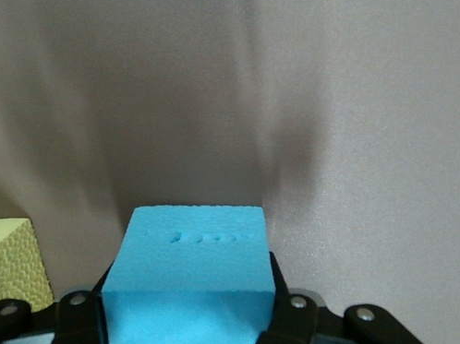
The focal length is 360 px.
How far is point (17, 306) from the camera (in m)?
0.11
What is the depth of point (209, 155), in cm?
16.1
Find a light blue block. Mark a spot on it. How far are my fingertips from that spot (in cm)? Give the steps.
Where the fingertips would meet: pixel (197, 280), depth ≈ 16.4 cm
Light blue block: pixel (189, 288), depth ≈ 11.4 cm
Ahead = object depth - fingertip depth = 11.4 - 16.4 = -5.0 cm
Right of the fingertips ≈ 0.1 cm
Down from the fingertips ≈ -1.7 cm
Total distance = sqrt(ahead^2 + right^2 + down^2) = sqrt((-5.0)^2 + 0.1^2 + (-1.7)^2) = 5.3 cm
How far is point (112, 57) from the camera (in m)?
0.15
